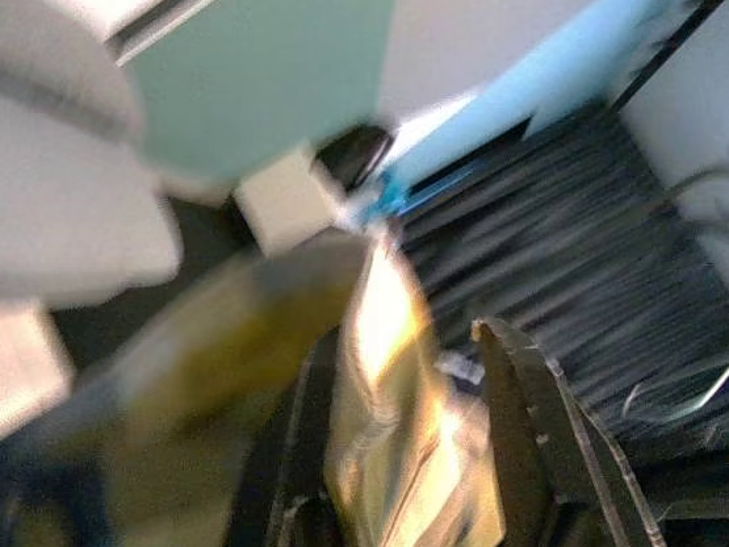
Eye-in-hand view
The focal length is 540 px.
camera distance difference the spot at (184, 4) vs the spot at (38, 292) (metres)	0.313
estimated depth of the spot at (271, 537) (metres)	0.065
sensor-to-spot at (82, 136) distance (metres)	0.962
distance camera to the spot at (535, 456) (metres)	0.076
